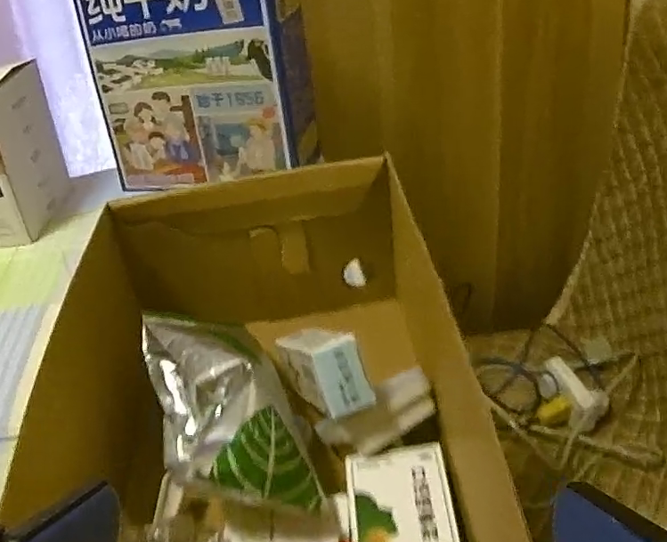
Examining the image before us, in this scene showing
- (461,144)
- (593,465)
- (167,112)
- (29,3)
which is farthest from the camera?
(29,3)

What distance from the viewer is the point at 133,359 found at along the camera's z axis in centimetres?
46.8

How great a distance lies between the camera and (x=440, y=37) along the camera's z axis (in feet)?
2.681

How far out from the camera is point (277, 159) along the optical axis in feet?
2.303

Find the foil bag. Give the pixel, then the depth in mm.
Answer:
(206, 389), 381 mm

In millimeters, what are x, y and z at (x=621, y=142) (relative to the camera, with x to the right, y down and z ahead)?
(374, -173, 810)

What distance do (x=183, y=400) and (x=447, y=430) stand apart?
0.509 feet

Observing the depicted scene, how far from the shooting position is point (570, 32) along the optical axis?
0.841 metres

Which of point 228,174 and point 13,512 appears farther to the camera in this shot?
point 228,174

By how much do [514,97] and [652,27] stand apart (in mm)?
230

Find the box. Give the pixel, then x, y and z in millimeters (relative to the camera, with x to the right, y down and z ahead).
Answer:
(54, 389), at (-149, 61, 333)

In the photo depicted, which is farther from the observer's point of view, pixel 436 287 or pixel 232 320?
pixel 232 320

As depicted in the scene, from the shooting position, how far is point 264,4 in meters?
0.602

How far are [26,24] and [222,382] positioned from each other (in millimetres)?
1448

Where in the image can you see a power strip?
(579,392)

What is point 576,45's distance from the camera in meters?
0.854

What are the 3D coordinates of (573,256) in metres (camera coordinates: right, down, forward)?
(0.394, -0.028, 1.057)

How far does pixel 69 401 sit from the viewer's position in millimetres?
346

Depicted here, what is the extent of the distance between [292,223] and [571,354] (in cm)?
58.6

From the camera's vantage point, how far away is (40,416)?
308mm
